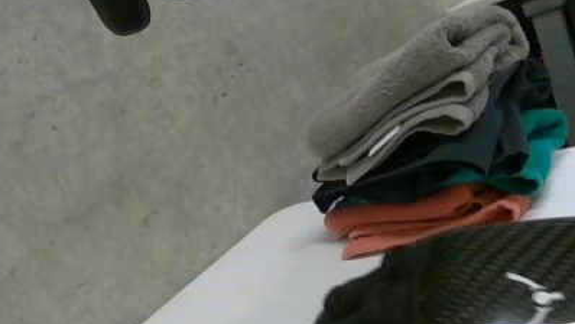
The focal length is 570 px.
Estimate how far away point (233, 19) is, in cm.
96.0
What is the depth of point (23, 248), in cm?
61.6
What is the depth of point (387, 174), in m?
0.575
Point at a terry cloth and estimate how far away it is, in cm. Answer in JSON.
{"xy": [454, 41], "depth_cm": 53.5}
